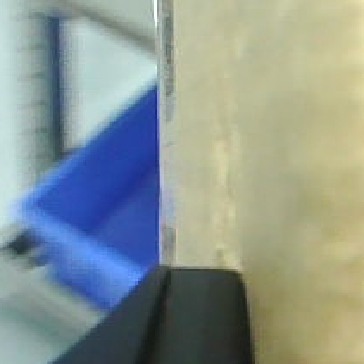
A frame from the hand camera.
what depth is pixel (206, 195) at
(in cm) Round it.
14
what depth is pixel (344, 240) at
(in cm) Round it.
8
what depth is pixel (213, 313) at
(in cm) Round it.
10
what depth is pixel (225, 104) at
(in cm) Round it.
12
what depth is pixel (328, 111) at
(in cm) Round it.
8
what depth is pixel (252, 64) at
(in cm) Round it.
10
